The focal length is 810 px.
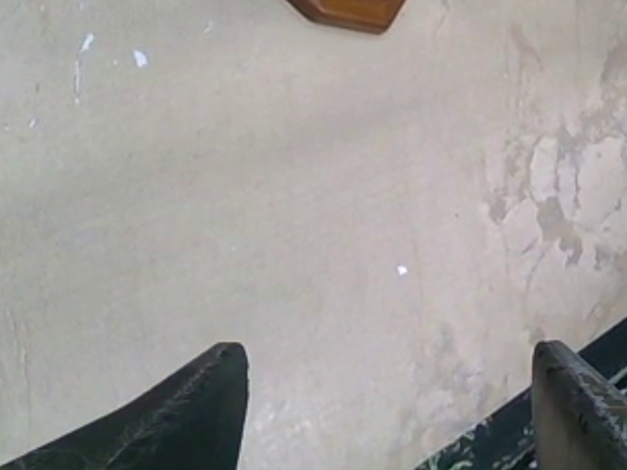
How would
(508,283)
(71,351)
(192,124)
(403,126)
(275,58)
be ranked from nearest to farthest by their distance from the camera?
(71,351) → (192,124) → (275,58) → (403,126) → (508,283)

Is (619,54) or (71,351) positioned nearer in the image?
(71,351)

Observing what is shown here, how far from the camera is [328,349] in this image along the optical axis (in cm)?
39.0

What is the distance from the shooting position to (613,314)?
0.508m

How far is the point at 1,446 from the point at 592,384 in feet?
0.842

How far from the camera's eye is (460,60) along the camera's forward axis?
454mm

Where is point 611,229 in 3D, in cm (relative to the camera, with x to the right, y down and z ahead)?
(19.9, -0.3, 51.4)

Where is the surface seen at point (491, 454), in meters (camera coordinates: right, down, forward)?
(0.100, 0.123, 0.442)

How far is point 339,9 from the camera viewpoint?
0.395 m

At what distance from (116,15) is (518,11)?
0.253 meters

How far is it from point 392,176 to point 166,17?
137 millimetres

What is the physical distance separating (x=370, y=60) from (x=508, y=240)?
0.436 feet

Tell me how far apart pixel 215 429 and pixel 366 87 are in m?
0.313

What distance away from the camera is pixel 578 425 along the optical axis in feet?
0.330

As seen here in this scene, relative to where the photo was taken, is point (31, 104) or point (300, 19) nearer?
point (31, 104)

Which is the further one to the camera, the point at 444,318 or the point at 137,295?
the point at 444,318

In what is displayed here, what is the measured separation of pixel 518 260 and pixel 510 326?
0.040 m

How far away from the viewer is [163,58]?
360 millimetres

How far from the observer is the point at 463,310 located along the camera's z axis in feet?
1.437

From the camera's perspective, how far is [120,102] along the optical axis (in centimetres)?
34.8

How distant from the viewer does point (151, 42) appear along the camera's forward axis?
1.173 ft

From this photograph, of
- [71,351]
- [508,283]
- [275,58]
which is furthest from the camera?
[508,283]

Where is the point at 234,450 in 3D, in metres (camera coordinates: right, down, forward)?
(-0.013, 0.036, 0.139)
